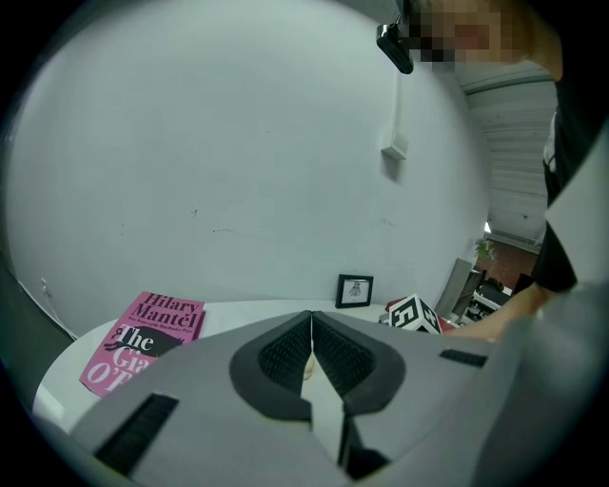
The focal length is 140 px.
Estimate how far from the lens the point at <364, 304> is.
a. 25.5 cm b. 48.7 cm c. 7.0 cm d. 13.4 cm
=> b.
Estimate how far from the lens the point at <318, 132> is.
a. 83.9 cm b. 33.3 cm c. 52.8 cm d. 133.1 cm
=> b.
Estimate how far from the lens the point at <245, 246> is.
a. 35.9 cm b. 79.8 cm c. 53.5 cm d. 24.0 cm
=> a.
